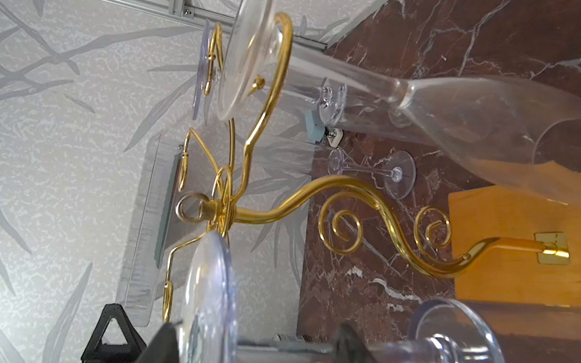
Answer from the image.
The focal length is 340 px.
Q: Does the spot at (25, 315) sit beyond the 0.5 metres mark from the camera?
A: yes
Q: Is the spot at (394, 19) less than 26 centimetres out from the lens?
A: no
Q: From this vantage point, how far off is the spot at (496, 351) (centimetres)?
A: 14.8 centimetres
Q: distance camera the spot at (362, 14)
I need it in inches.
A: 28.9 inches
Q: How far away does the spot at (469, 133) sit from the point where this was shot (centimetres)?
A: 17.6 centimetres
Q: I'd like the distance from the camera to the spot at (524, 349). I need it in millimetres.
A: 156 millimetres
